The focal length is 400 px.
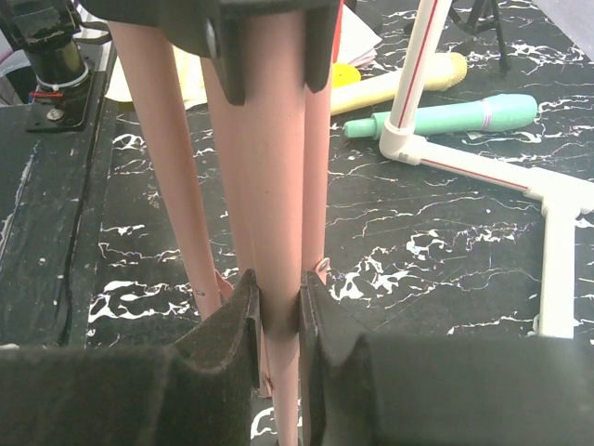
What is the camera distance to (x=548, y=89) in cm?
57.5

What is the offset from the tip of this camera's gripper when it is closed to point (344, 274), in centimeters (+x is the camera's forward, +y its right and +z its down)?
(24.1, 5.1, 2.9)

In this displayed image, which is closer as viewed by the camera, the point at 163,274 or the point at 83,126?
the point at 163,274

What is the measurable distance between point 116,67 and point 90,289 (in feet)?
1.16

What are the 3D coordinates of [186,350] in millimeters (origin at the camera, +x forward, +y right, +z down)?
(75, -21, 24)

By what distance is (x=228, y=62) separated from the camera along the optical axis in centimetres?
7.2

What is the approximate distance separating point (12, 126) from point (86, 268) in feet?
0.82

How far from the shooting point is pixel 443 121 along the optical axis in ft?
1.60

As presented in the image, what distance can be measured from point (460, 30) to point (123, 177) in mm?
572

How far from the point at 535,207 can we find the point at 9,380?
1.657 feet

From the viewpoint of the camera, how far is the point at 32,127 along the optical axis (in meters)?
0.49

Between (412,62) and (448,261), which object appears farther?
(448,261)

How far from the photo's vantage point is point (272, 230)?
0.10 metres

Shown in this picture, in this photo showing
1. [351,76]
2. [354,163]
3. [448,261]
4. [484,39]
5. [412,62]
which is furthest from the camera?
[484,39]

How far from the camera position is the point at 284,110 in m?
0.08

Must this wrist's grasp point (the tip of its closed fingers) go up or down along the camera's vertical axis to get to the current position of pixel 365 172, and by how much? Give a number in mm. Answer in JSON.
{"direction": "up", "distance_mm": 79}

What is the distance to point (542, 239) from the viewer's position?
1.387 ft

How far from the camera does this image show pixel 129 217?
1.379ft

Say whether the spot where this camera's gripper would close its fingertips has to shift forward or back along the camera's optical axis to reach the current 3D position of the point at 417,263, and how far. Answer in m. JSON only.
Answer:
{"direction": "forward", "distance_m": 0.251}

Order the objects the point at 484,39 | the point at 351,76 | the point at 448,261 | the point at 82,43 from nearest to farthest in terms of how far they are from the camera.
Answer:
the point at 448,261
the point at 351,76
the point at 82,43
the point at 484,39

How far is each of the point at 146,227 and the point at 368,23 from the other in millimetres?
495

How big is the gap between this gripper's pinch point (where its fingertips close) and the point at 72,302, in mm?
300

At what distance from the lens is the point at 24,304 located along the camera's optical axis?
36.1cm

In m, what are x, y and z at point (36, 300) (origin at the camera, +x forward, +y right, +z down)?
(0.364, -0.241, 0.072)

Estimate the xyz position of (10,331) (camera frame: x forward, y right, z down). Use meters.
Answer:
(0.346, -0.253, 0.096)

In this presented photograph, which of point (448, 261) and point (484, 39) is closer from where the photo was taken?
point (448, 261)

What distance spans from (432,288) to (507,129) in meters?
0.25
